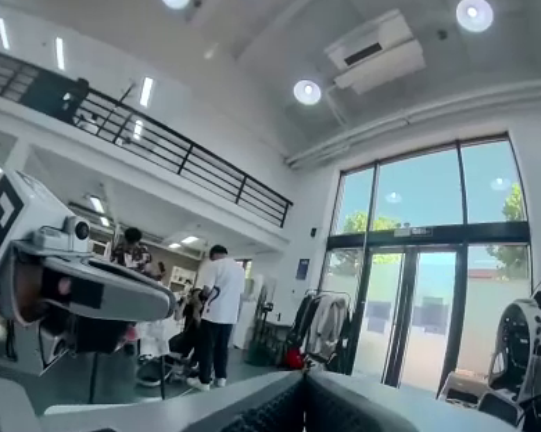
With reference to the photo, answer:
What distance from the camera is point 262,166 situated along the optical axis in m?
6.276

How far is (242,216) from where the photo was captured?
532.0 cm

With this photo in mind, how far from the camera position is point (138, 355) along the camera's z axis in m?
2.592

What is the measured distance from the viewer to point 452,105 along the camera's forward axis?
321.9 cm

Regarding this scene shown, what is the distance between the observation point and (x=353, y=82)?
13.928 feet

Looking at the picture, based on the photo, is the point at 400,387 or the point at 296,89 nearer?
the point at 400,387

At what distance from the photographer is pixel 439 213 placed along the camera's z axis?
3214 millimetres

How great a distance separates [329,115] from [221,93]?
2971 mm

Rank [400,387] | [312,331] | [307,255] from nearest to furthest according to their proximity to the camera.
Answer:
[400,387], [312,331], [307,255]

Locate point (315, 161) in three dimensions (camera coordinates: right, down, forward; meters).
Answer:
(1.268, -1.620, 6.092)

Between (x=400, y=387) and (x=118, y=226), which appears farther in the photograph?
(x=118, y=226)

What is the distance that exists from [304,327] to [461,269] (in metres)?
3.121

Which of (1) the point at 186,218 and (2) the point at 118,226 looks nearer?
(2) the point at 118,226

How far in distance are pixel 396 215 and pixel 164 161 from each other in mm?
5294

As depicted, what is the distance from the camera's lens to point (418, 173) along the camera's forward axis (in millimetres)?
3965

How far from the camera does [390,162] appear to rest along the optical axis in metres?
4.707

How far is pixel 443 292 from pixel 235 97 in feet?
21.933

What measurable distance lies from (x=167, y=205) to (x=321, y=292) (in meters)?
4.075

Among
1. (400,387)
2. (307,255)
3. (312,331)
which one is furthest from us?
(307,255)

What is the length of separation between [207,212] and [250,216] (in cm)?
106.8

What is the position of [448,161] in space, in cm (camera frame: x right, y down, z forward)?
(357.6, -135.2, 349.8)

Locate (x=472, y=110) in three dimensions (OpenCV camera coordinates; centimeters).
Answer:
(388.6, -246.6, 306.8)

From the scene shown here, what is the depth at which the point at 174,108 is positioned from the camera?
204.81 inches
